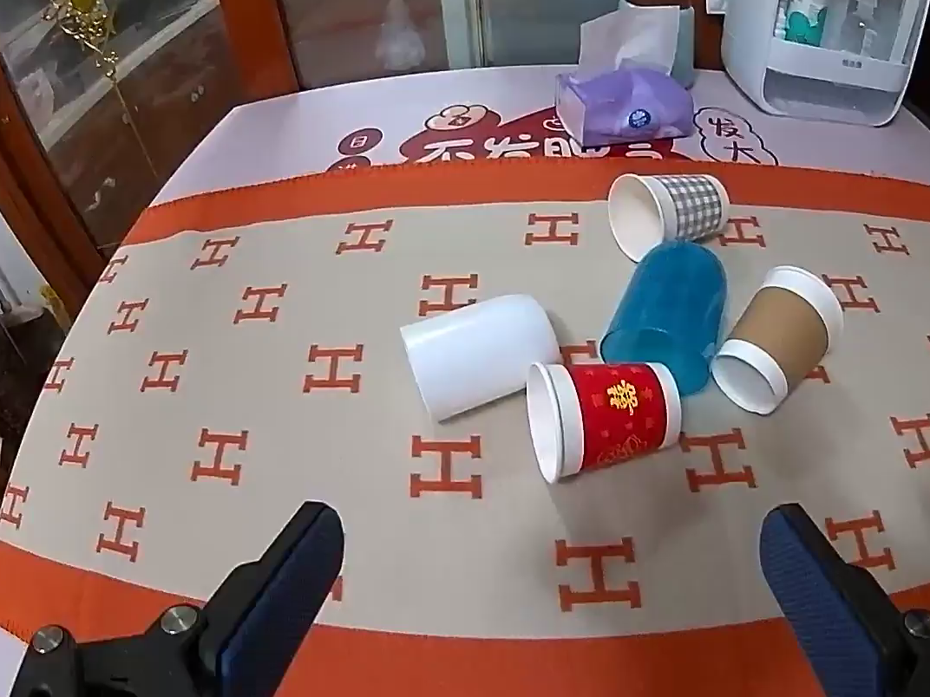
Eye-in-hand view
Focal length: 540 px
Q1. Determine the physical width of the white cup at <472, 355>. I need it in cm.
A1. 6 cm.

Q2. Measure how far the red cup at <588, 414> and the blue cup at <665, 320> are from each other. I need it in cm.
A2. 8 cm.

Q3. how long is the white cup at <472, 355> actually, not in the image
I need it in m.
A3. 0.09 m.

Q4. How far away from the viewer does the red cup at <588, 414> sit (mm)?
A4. 284 mm.

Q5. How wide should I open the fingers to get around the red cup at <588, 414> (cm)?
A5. 6 cm.

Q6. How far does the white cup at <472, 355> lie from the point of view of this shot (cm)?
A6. 32 cm.

